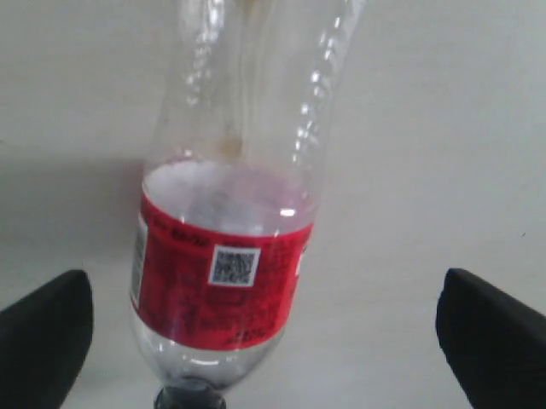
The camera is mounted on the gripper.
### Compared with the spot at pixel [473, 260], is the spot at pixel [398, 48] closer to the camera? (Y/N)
Y

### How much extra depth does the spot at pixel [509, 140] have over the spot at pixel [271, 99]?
about 3.2cm

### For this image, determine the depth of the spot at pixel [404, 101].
about 18.2cm

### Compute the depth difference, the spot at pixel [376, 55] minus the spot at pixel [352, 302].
about -5.3cm

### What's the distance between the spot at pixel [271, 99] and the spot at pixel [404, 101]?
about 5.9cm

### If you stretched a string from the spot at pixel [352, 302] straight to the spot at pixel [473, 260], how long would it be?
about 7.0cm

